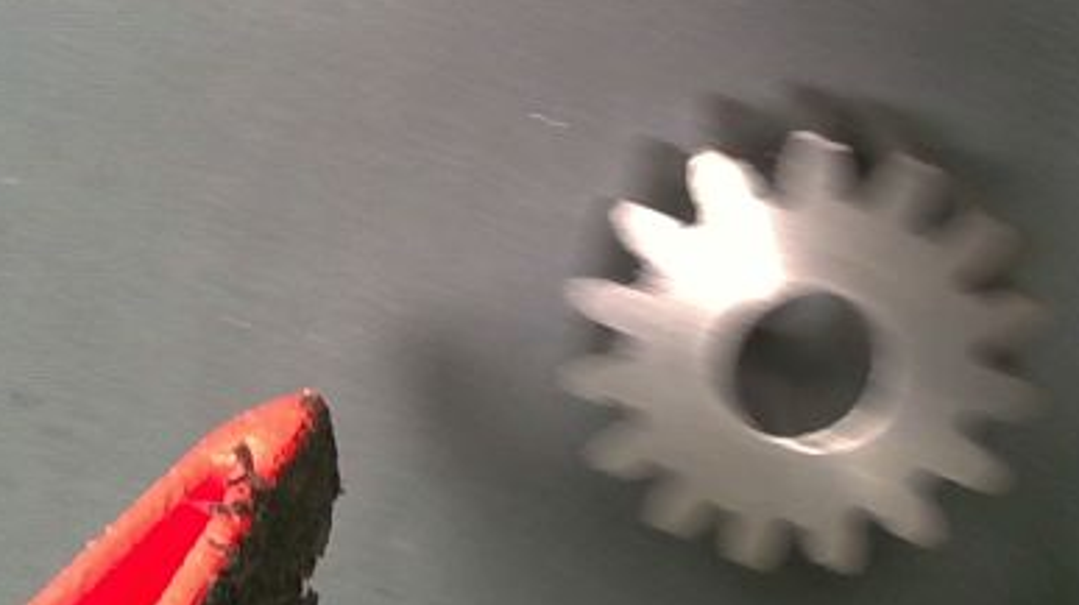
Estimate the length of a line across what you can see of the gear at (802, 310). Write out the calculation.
True span ≈ 3.7 cm
Opposite edges: (795, 535), (809, 134)
Span in the image = √((809 - 795)² + (535 - 134)²) = 401 px
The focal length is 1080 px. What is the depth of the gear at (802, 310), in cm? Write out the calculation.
Depth = focal length × true span / span in the image = 1080 × 3.7 / 401 = 10.0 cm
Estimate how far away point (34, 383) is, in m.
0.12
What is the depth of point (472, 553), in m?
0.13
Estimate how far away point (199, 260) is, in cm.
12.1
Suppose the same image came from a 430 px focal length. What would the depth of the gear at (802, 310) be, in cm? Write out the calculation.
Depth = focal length × true span / span in the image = 430 × 3.7 / 401 = 4.0 cm
